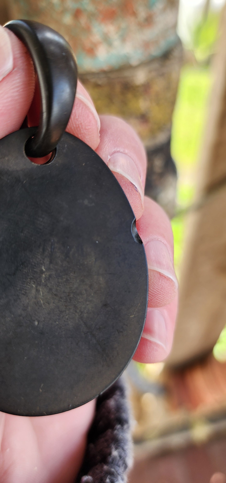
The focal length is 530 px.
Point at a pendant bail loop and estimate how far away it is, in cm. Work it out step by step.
Pixel: (49, 82)
Edge pixels: (43, 25), (54, 149)
Size in the image = sqrt((54 - 43)**2 + (149 - 25)**2) = 124 px
Actual size ~ 2.3 cm
Distance = focal length * actual size / size in the image = 530 * 2.3 / 124 = 9.8 cm
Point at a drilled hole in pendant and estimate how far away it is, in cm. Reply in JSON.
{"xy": [43, 159], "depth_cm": 10.9}
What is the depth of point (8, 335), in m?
0.11
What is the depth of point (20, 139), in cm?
10.4
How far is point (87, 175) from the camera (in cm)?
10.6
